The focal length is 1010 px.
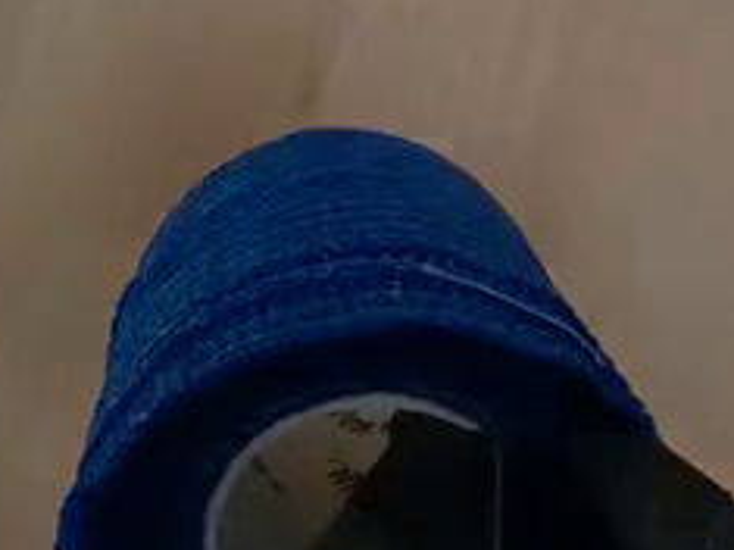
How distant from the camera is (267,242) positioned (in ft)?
0.319

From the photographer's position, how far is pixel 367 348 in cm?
8.4

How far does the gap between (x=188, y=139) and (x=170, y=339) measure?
7.0 centimetres

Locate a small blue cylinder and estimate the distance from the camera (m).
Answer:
(310, 339), 0.084 m

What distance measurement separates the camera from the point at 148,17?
151 mm

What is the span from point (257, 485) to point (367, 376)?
14 millimetres

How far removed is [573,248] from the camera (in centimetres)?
16.5

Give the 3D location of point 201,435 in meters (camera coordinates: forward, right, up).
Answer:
(0.087, -0.014, -0.014)

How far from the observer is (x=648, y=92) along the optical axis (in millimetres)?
163

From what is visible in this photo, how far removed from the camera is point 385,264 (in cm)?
9.0

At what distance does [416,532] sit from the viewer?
67 mm

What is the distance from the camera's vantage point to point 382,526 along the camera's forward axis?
2.69 inches

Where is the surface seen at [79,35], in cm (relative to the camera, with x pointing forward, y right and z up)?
(15.0, -4.3, 3.6)

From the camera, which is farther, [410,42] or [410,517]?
[410,42]

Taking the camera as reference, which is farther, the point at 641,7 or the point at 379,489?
the point at 641,7

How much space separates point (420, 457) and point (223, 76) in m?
0.090

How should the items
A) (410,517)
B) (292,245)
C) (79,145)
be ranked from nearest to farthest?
(410,517) → (292,245) → (79,145)
